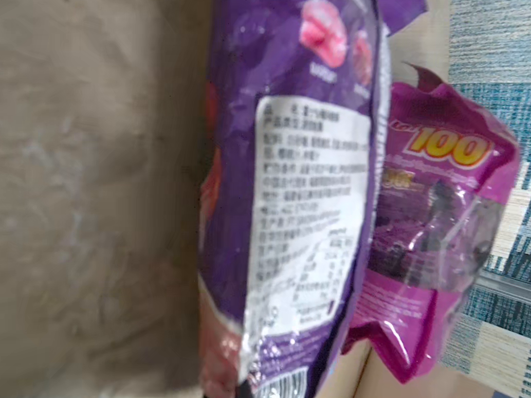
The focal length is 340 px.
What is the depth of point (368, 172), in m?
0.098
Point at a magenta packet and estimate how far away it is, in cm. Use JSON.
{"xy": [454, 154], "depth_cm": 16.1}
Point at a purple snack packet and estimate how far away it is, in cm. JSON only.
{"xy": [299, 61], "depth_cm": 7.3}
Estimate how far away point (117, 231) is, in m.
0.081
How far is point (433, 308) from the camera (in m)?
0.168
